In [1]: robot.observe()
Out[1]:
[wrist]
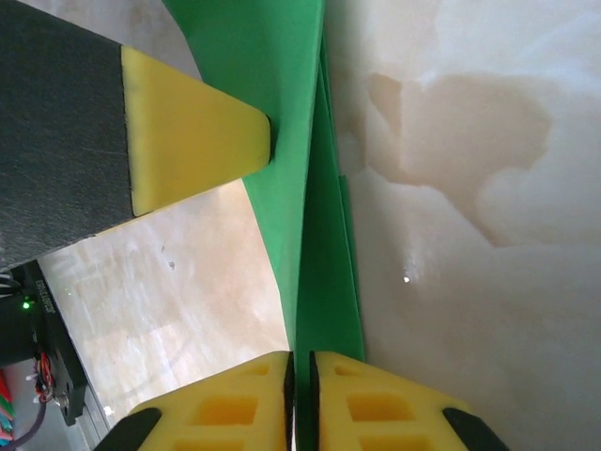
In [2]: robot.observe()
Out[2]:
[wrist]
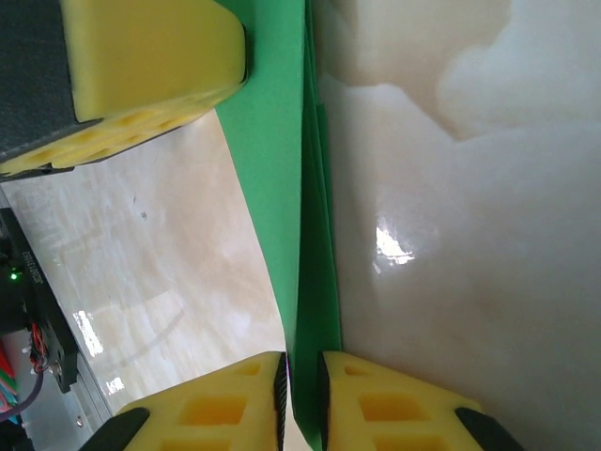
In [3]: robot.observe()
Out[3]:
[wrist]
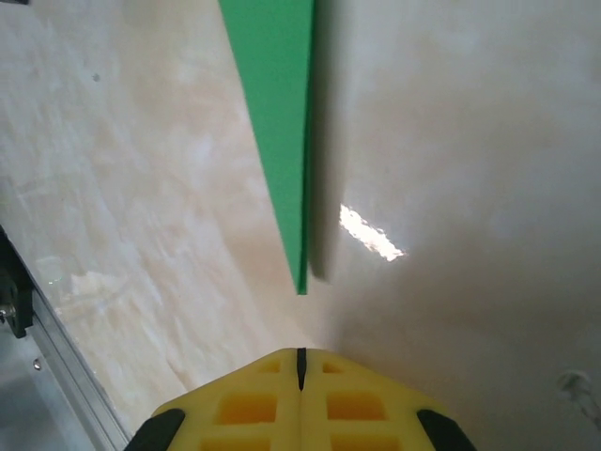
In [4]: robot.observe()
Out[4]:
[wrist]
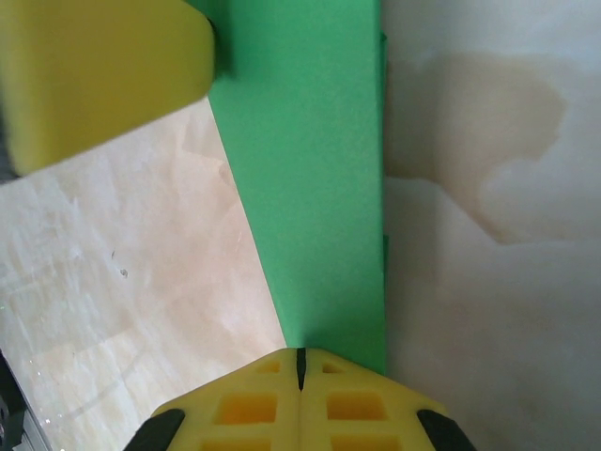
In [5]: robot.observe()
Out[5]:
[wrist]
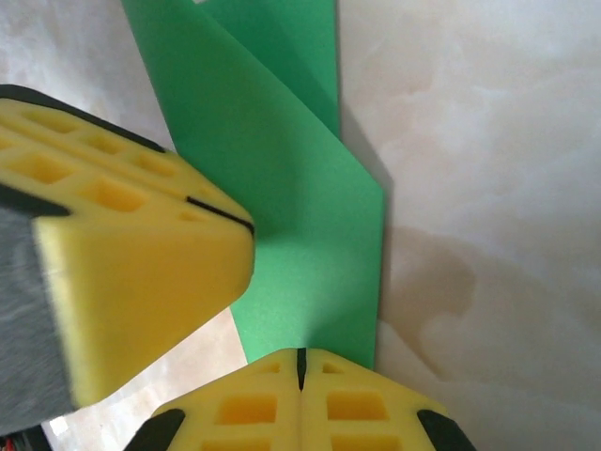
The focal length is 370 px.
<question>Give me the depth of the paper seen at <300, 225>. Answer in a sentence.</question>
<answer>The depth is 9.1 centimeters.</answer>
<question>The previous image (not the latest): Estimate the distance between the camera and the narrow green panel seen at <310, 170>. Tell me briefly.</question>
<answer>Depth: 8.0 centimeters.</answer>
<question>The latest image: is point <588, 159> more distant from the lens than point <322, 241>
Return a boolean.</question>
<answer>False</answer>
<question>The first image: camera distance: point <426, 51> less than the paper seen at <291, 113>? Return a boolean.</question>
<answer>True</answer>
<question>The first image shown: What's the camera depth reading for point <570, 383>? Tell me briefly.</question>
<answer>About 6.6 centimeters.</answer>
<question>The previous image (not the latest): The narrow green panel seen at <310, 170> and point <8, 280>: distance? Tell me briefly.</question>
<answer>Looks like 25.4 centimeters.</answer>
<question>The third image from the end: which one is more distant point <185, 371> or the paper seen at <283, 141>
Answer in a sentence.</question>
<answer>It's point <185, 371>.</answer>
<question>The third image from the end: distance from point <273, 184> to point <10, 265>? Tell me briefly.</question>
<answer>Just about 29.1 centimeters.</answer>
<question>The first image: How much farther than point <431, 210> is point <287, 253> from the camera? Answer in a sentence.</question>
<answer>Depth difference is 2.5 centimeters.</answer>
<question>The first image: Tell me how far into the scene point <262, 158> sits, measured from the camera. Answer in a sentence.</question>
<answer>I'd say 9.8 centimeters.</answer>
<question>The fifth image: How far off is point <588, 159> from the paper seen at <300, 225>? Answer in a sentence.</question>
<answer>That's roughly 5.7 centimeters.</answer>
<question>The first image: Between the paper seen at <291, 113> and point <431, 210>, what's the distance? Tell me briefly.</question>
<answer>Best guess: 4.4 centimeters.</answer>
